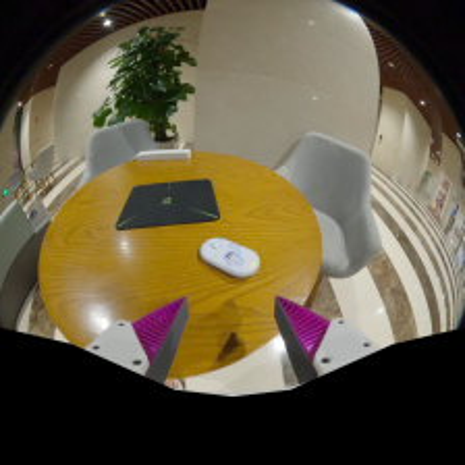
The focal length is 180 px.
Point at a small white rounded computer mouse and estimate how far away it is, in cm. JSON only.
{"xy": [229, 258], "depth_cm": 30.5}
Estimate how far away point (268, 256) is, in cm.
33.9
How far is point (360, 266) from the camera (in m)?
0.681
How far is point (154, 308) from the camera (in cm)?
24.4
